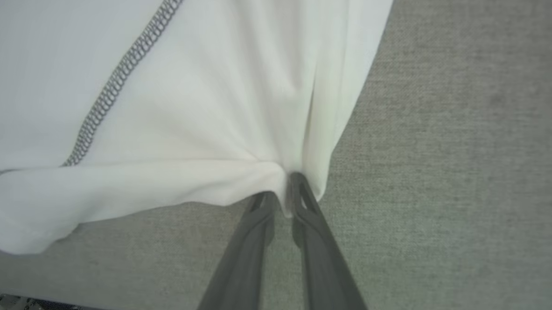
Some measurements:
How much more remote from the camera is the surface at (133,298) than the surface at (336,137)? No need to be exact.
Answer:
2 cm
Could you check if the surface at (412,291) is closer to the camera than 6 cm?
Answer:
No
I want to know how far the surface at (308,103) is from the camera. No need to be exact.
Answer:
9 cm
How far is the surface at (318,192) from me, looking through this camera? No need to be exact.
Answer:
10 cm
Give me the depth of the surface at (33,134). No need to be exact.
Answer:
11 cm
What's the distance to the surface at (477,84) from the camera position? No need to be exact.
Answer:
9 cm
